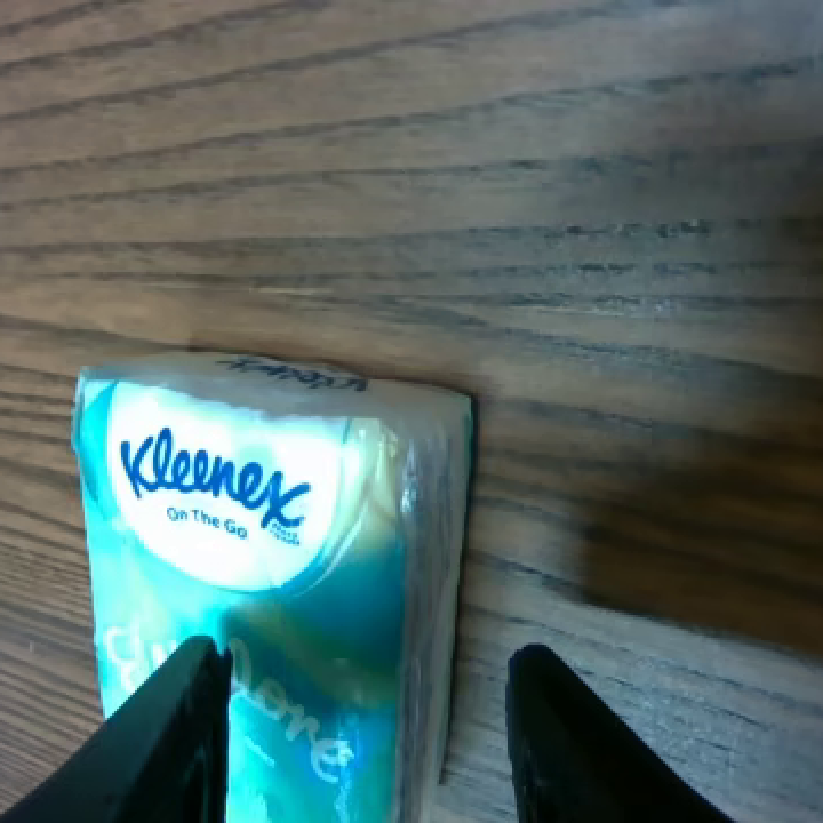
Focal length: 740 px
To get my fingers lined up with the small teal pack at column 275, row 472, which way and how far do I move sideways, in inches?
Left 0.5in
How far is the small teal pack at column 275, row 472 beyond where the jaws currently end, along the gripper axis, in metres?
0.008m
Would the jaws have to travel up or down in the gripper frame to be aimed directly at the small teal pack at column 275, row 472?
Up
